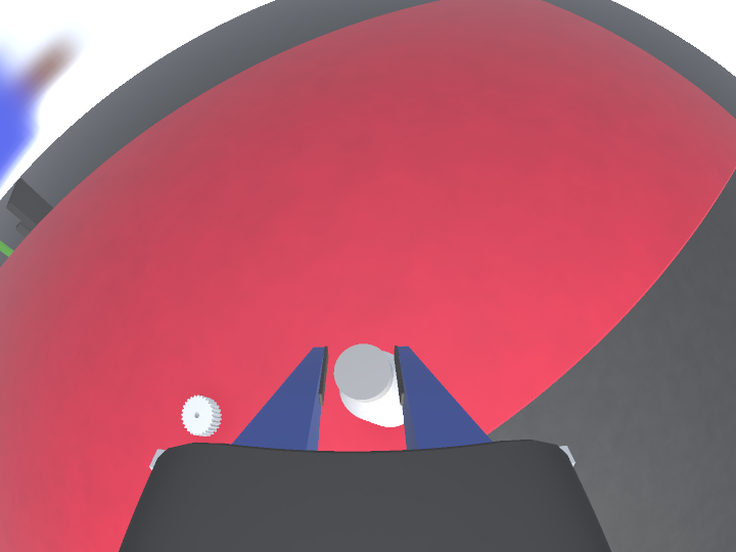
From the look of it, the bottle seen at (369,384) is 0.167 m from the camera.
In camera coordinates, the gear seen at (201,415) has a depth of 0.301 m.
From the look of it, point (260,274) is 0.387 m from the camera.
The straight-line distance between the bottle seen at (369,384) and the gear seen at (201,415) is 0.234 m.
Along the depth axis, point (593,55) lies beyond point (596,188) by 0.158 m.
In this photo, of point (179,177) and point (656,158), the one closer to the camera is point (656,158).
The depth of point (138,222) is 0.484 m.
